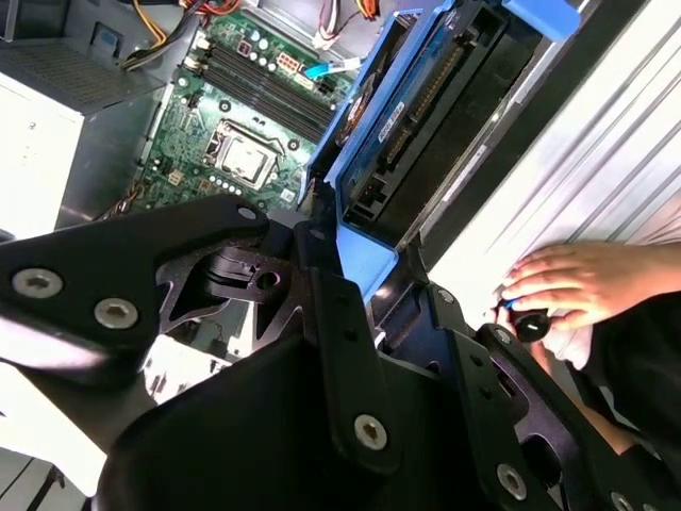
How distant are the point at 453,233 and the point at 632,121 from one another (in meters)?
0.281

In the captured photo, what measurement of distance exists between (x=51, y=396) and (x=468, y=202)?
26.6 centimetres

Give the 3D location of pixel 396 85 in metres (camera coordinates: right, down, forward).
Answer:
(0.019, -0.054, 0.136)

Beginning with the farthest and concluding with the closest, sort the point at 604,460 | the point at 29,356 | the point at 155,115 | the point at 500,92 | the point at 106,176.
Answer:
the point at 155,115
the point at 106,176
the point at 500,92
the point at 604,460
the point at 29,356

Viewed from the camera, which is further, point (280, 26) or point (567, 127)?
point (567, 127)

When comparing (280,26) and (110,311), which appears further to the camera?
(280,26)

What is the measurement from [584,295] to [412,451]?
46.2 centimetres

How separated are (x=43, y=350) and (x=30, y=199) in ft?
1.011

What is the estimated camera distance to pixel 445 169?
0.430 feet

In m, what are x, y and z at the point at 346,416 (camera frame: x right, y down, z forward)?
(0.001, 0.025, 0.065)

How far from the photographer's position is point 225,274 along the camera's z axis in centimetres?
10.4

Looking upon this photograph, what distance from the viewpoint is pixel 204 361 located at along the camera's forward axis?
357mm

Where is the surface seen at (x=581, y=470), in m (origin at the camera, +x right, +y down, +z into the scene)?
(0.050, 0.045, 0.086)

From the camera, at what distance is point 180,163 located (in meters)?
0.435

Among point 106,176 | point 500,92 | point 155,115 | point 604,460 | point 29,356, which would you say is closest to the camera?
point 29,356

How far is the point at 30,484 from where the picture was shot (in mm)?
1136

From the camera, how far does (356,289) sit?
0.314ft

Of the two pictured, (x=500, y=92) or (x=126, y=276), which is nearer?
(x=126, y=276)

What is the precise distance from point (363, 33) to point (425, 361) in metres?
0.358

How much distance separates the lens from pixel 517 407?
4.18 inches

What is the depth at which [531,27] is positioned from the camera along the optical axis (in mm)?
111

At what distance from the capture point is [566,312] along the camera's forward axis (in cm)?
51.3

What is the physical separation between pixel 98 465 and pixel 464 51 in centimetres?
12.5
